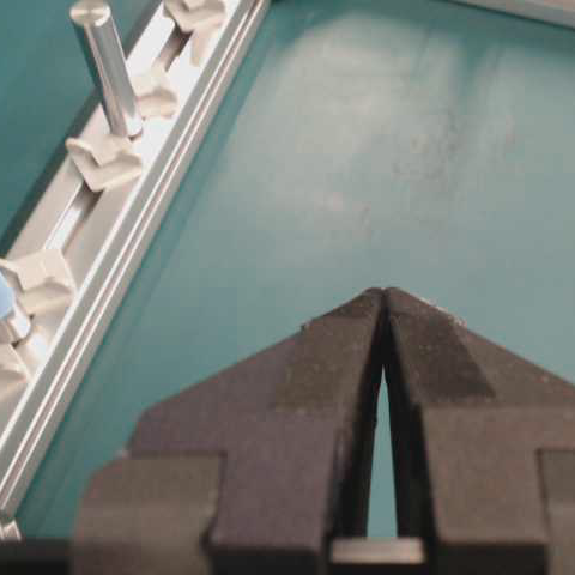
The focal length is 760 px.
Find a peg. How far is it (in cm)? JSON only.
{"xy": [109, 73], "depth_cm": 24.2}
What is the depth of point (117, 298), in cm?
26.4
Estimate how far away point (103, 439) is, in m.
0.243
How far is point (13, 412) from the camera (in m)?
0.219
